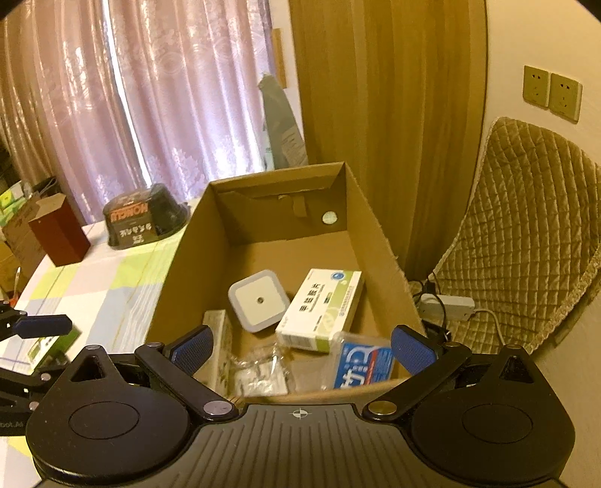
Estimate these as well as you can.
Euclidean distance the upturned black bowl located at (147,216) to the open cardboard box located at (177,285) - 31.6 cm
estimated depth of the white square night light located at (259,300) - 33.3 cm
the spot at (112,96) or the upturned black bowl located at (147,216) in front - the upturned black bowl located at (147,216)
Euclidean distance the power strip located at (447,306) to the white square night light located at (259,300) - 52.8 cm
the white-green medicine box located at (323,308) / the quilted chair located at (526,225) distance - 48.2 cm
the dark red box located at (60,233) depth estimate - 45.2 cm
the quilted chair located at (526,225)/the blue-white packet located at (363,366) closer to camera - the blue-white packet
